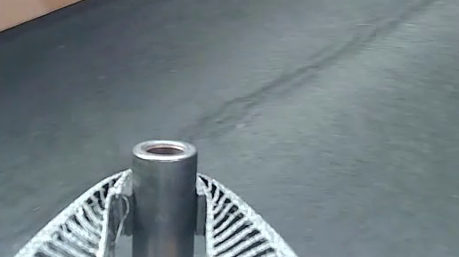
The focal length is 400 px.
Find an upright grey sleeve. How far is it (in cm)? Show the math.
Position in the image: (162, 201)
Edges: (131, 208), (197, 208)
Size in pixels = 197 - 131 = 66 px
True size ≈ 2.0 cm
Depth = focal length × true size / size in pixels = 400 × 2.0 / 66 = 12.1 cm
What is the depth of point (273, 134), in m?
0.24
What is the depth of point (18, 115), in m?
0.28
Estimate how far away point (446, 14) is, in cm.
29.1
